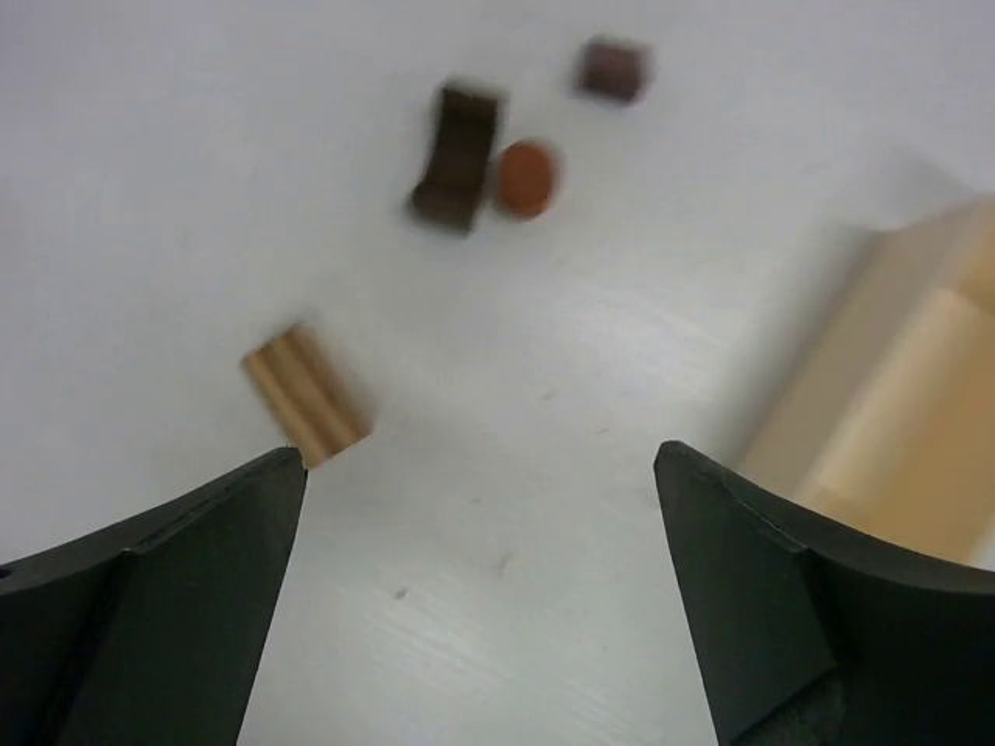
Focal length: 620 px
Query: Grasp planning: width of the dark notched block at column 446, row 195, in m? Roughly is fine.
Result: 0.03
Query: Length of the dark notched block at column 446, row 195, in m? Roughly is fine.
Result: 0.06
